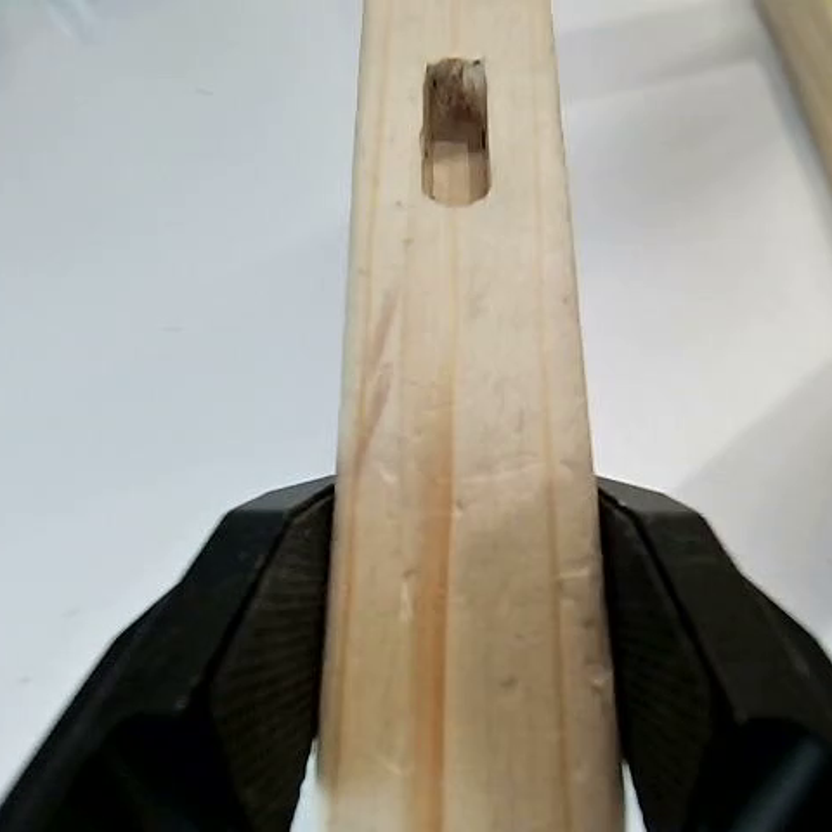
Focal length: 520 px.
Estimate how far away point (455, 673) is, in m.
0.072
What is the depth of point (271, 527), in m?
0.071
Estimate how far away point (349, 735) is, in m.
0.070
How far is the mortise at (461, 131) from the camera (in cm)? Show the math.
Real span ≈ 1.3 cm
Opposite edges: (421, 133), (485, 131)
Apparent span = √((485 − 421)² + (133 − 131)²) = 64 px
Distance from the camera = focal length × real span ÷ apparent span = 520 × 1.3 ÷ 64 = 10.6 cm
